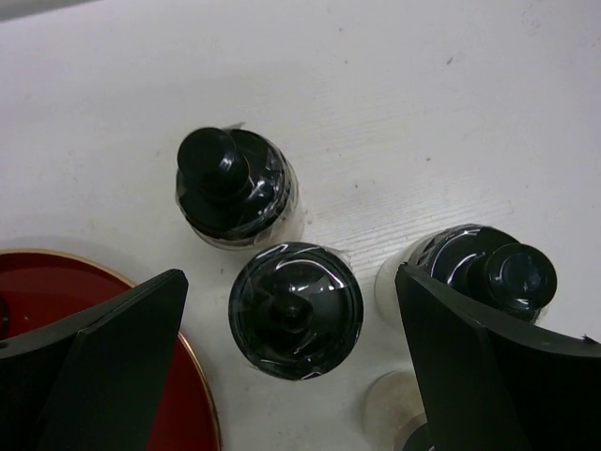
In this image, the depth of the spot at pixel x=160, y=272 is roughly 28 centimetres.
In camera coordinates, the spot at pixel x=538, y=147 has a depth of 29 centimetres.
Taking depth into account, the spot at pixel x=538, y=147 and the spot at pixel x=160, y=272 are 31 centimetres apart.
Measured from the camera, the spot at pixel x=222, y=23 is 32 centimetres away.
